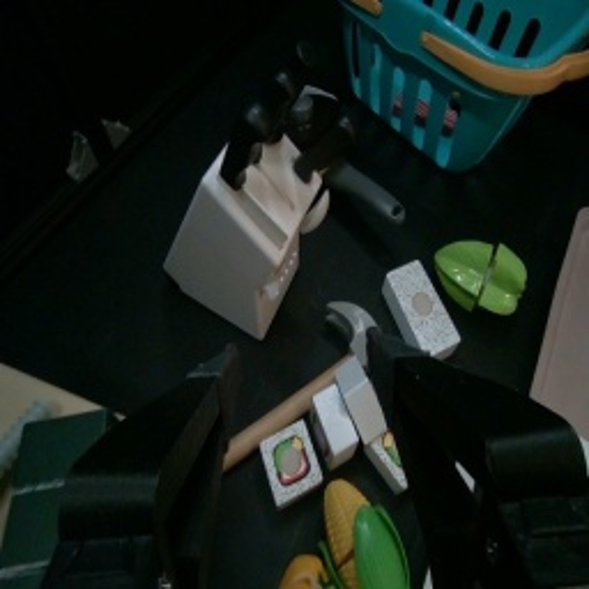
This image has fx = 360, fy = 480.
measured depth of the white knife block at (249,231) - 242 millimetres
distance from camera to the spot at (449,268) - 324 millimetres
farther object (the spot at (311,544) | the spot at (525,463)) - the spot at (311,544)
the spot at (284,146) depth - 254 millimetres
